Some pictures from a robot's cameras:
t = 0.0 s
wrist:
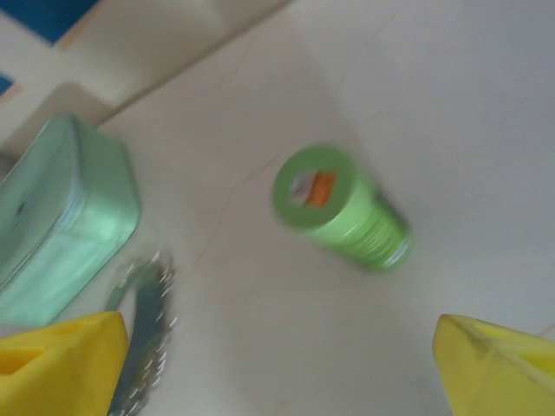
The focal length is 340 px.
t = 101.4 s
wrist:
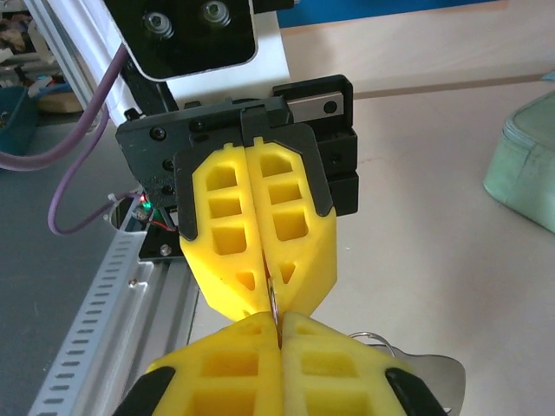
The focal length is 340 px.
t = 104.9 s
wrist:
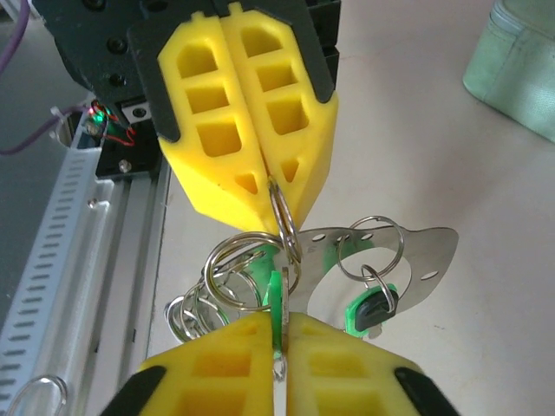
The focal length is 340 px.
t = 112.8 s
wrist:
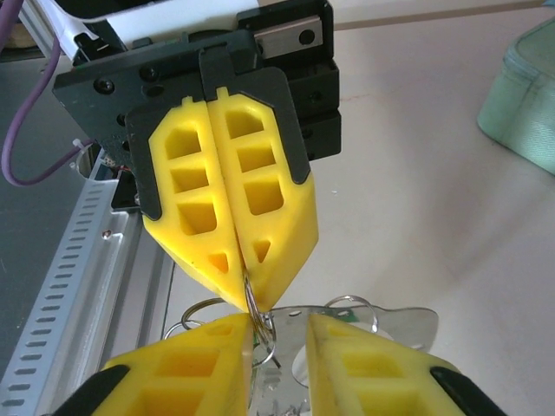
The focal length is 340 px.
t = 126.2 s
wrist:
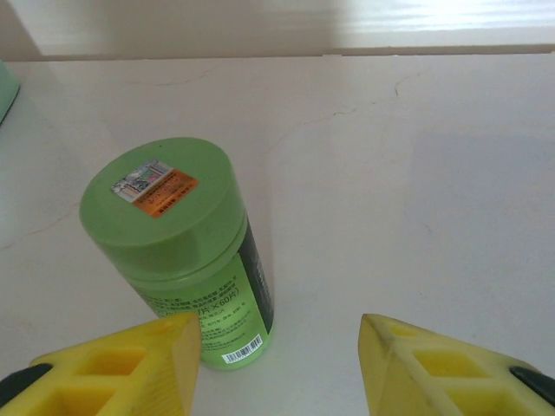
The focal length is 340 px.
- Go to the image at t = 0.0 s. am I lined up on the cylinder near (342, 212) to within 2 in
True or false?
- true
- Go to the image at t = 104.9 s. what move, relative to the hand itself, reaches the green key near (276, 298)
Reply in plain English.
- 0.0 in to the left, 0.5 in up and 0.0 in back from the fingertips.
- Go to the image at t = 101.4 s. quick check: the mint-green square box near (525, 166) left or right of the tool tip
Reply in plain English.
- From what I can see, right.
